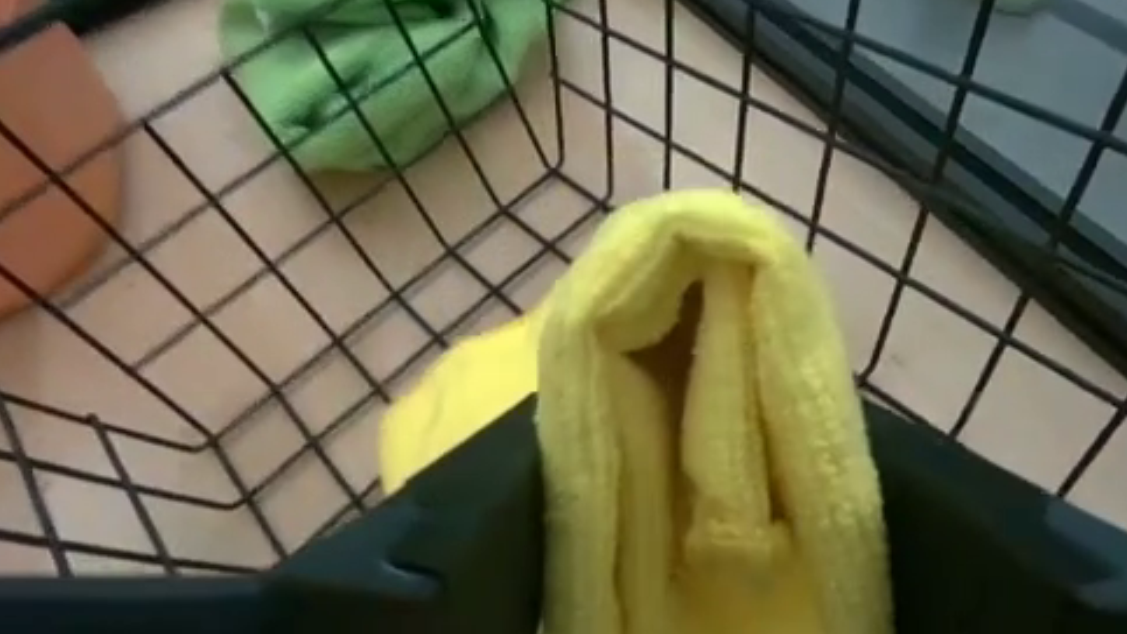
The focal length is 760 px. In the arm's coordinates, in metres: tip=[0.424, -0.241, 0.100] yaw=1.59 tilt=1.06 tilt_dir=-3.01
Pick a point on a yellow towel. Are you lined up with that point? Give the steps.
Yellow towel: at (715, 607)
Where the gripper would land if lowered straight down: (709, 420)
Offset right in the picture ~ 0.000 m
Offset up in the picture ~ -0.026 m
Picture right, in the arm's axes = (cos(yaw), sin(yaw)) = (cos(1.59), sin(1.59)) = (-0.019, 1.000)
Picture up, in the arm's axes = (-sin(yaw), cos(yaw)) = (-1.000, -0.019)
Move = offset right * picture right + offset up * picture up = 0.000 * (-0.019, 1.000) + (-0.026) * (-1.000, -0.019) = (0.026, 0.000) m
New position = tip + move = (0.424, -0.241) + (0.026, 0.000) = (0.450, -0.241) m
Distance to move = sqrt(0.026**2 + 0.000**2) = 0.026 m
Lined up (within 0.02 m)? 0.026 >= 0.02, so no
